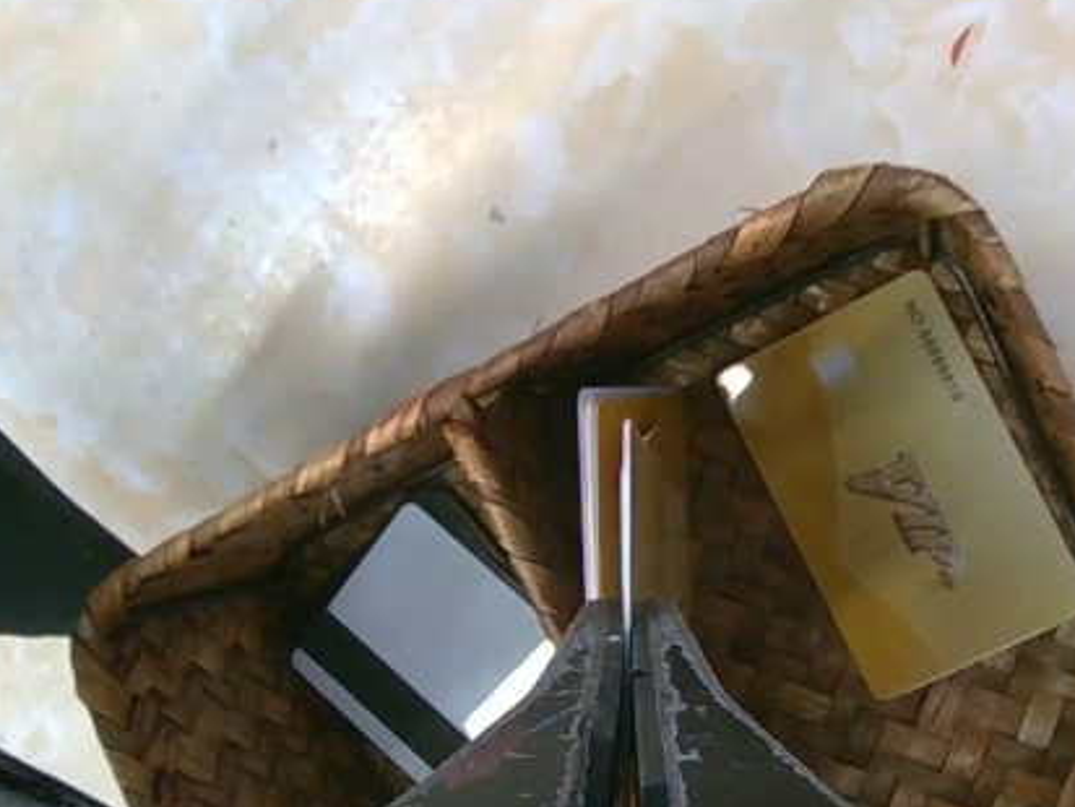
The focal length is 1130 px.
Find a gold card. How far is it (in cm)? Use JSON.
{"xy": [886, 459], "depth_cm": 25.8}
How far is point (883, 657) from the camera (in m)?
0.261
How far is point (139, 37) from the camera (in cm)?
29.3
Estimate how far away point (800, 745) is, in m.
0.268
